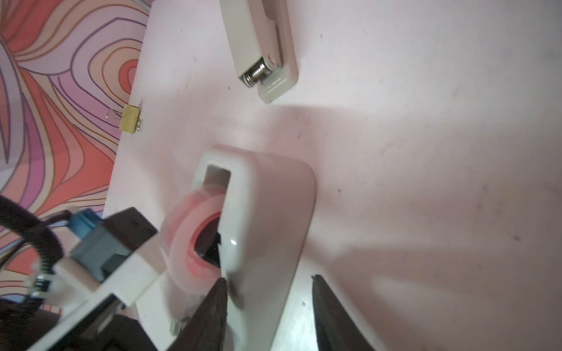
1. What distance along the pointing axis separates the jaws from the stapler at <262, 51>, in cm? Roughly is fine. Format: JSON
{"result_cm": 8}
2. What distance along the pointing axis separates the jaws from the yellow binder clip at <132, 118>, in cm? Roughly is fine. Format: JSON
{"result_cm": 34}
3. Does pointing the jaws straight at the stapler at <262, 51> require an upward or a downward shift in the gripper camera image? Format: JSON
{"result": "up"}
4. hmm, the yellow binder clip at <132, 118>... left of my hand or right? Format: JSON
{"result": "left"}
